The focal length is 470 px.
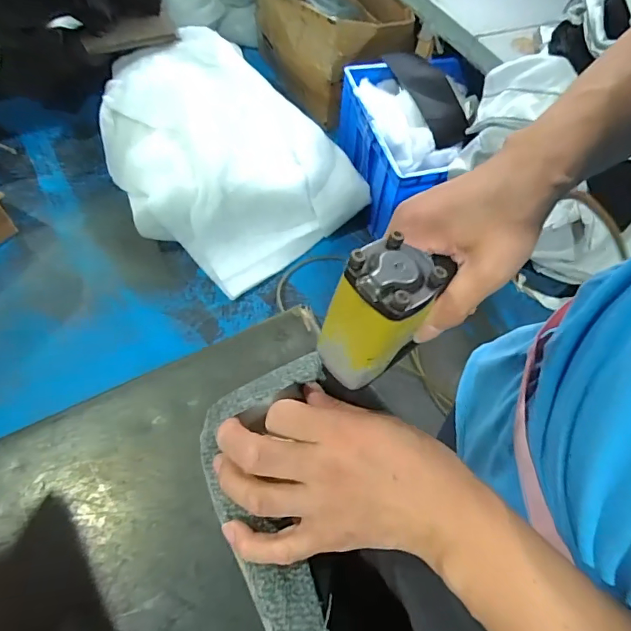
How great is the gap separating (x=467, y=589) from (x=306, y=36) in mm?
1638

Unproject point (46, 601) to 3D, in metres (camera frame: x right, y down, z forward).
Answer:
(-0.358, 0.380, 0.682)

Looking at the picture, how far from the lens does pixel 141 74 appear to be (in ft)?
5.041

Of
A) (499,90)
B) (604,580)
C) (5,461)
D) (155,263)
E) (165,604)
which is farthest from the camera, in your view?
(155,263)

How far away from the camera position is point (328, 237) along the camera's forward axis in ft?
4.958

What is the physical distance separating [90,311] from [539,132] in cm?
132.6

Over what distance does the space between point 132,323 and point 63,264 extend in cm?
31.1

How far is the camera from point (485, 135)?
1232 mm

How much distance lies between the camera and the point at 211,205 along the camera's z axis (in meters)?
1.303

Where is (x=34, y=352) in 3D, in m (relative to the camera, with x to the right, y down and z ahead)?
(-0.744, 0.092, 1.303)

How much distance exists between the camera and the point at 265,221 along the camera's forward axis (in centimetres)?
142.5

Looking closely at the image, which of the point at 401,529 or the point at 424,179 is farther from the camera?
the point at 424,179

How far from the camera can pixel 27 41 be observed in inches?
54.76

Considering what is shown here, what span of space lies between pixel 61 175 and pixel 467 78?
1.410 meters

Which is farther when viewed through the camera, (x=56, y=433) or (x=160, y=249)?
(x=160, y=249)

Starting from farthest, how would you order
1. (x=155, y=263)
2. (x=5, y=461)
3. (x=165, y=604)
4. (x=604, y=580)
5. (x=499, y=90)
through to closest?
1. (x=155, y=263)
2. (x=499, y=90)
3. (x=5, y=461)
4. (x=165, y=604)
5. (x=604, y=580)

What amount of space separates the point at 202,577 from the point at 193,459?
0.163 meters

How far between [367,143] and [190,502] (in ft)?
3.553

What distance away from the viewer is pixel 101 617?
68.4 cm

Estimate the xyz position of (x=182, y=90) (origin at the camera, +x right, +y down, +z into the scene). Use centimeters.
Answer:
(-44.6, -76.1, 154.7)

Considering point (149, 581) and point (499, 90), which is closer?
point (149, 581)

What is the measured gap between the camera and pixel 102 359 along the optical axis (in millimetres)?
1355

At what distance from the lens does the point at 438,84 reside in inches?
58.17
